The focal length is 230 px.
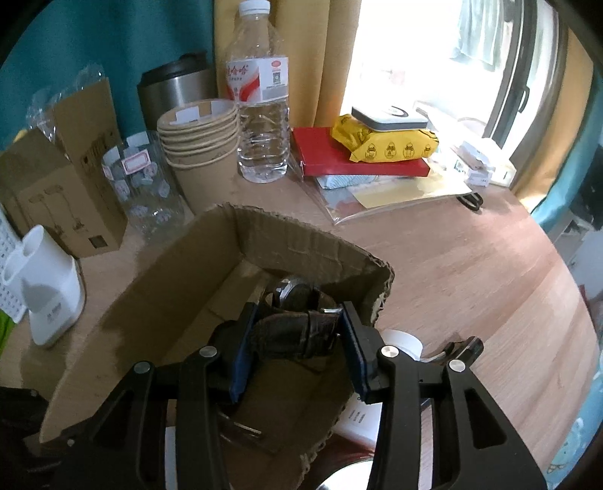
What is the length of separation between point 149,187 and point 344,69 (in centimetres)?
27.9

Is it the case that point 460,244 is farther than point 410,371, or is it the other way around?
point 460,244

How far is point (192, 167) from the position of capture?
170 mm

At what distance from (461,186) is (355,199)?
7.71 inches

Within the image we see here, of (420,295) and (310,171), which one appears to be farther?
(310,171)

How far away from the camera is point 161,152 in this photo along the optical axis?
165mm

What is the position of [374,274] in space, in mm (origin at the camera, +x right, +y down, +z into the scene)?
(45, 17, 133)

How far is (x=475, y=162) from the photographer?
0.912 ft

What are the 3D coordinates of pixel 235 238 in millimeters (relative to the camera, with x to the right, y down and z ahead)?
(-50, -7, 182)

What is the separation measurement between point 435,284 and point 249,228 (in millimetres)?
179

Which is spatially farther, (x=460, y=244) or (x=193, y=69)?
(x=460, y=244)

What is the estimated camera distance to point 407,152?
0.253m

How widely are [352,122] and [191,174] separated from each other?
199 mm

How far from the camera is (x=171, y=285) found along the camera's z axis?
136 millimetres

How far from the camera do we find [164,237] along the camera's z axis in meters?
0.215

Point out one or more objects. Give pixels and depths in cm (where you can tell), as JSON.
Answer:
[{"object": "brown-strapped wristwatch", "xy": [298, 324], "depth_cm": 10.0}, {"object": "cardboard box", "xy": [211, 241], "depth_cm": 16.0}, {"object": "wooden table", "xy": [471, 271], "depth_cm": 20.5}, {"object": "water bottle", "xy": [262, 113]}]

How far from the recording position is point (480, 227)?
0.250 metres

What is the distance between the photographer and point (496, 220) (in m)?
0.263
